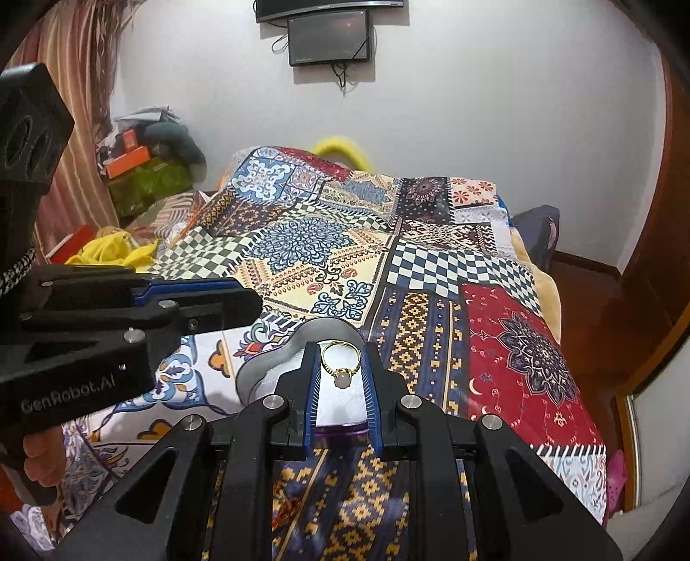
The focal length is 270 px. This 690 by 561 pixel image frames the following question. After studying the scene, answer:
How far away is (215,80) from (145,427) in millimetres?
1751

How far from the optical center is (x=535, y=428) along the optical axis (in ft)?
0.449

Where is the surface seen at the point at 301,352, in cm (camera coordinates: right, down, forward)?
(-2.8, 5.4, 20.7)

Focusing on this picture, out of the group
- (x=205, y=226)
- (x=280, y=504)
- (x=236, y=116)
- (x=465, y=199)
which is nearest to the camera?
(x=280, y=504)

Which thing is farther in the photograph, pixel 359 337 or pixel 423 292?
pixel 423 292

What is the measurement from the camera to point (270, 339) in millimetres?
245

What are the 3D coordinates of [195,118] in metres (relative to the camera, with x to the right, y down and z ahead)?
(-0.916, -1.086, 1.301)

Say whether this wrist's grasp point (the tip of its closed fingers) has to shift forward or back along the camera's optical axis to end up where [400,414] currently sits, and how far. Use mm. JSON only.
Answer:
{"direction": "back", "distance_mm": 55}

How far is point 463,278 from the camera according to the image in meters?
0.311

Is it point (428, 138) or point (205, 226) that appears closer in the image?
point (205, 226)

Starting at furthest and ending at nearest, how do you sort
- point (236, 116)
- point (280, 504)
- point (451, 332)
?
1. point (236, 116)
2. point (451, 332)
3. point (280, 504)

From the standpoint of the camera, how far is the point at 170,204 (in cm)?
98.0

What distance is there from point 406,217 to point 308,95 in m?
1.022

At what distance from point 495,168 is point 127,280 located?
150.3cm

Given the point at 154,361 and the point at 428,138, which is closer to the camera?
the point at 154,361

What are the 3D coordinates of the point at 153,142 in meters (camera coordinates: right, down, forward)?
(-1.086, -0.852, 1.133)

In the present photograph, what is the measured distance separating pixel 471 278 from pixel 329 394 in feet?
0.796

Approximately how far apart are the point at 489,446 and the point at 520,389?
0.160 meters

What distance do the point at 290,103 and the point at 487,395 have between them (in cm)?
150.5

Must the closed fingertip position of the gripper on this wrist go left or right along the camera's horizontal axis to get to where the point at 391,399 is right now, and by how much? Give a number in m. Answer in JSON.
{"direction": "right", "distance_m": 0.017}

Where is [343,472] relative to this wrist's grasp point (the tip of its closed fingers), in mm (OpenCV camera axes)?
(3, 83, 11)

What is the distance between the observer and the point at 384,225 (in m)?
0.533

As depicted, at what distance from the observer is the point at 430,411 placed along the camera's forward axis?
7.2 centimetres

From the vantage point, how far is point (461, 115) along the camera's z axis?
0.999 meters

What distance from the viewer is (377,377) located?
9.4cm

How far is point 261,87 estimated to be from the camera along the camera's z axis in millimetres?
1129

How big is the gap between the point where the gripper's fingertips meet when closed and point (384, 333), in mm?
113
